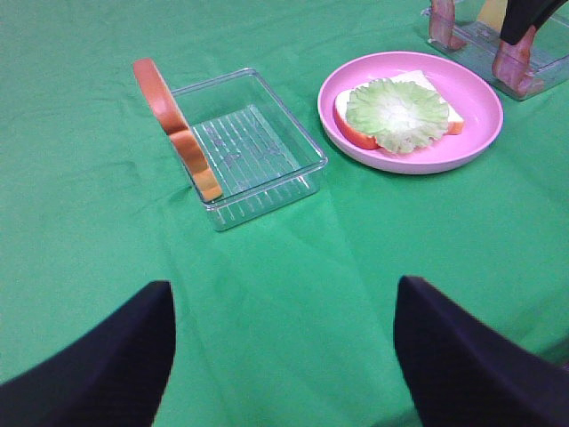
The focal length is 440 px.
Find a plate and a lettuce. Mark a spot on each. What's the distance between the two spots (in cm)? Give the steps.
Plate: at (468, 93), depth ~ 54.7 cm
Lettuce: at (402, 113), depth ~ 51.0 cm
Difference in the image plane ~ 9.7 cm
Depth difference = 54.7 - 51.0 = 3.7 cm
Total distance = sqrt(difference in the image plane**2 + depth difference**2) = sqrt(9.7**2 + 3.7**2) = 10.4 cm
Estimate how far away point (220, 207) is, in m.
0.410
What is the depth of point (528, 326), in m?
0.369
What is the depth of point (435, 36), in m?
0.642
